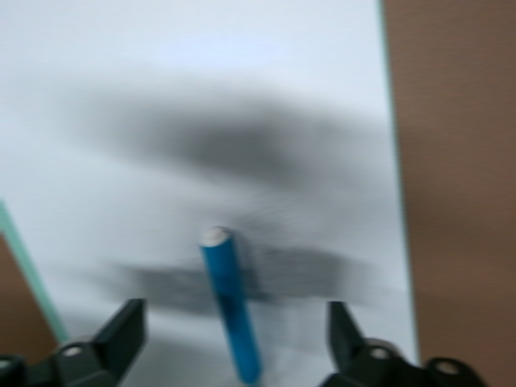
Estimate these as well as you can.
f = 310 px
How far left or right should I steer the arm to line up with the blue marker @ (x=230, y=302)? left: 0.2 inches
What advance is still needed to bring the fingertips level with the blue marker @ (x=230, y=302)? 0.4 inches
